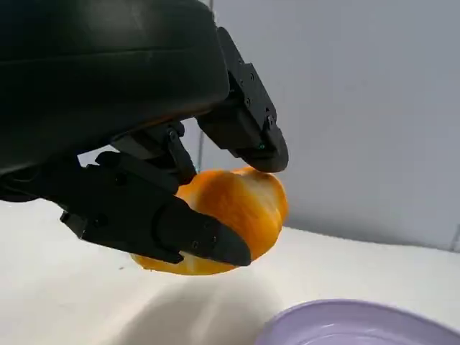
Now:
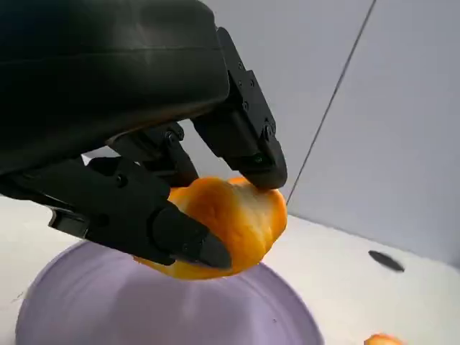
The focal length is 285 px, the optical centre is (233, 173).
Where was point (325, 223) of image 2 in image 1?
out of view
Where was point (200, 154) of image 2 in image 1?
[335, 193]
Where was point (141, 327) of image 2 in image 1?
out of view
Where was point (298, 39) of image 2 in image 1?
[445, 39]
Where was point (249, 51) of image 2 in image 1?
[380, 70]
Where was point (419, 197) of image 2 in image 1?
out of view
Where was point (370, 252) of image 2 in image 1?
out of view
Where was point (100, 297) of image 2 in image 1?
out of view
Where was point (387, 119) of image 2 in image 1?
out of view
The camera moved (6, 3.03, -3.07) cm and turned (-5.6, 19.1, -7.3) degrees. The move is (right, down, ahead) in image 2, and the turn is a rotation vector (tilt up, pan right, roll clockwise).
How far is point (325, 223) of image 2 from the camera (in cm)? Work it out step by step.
In image 1: out of view, so can't triangulate
Depth ~ 53.3 cm
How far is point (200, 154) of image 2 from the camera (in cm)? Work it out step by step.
In image 1: (335, 193)
Lens distortion: small
Without the rotation = (335, 193) rotated by (5.6, -19.1, 7.3) degrees = (235, 171)
Shift in x = 235 - 200 = 35 px
Pixels from centre = 235 - 233 = 2 px
Depth = (focal length * move right - pixels from centre * move ahead) / shift = (285 * 6 - 2 * (-3.07)) / 35 = (1710 - (-6.14)) / 35 = 1716.14 / 35 = 49.0 cm
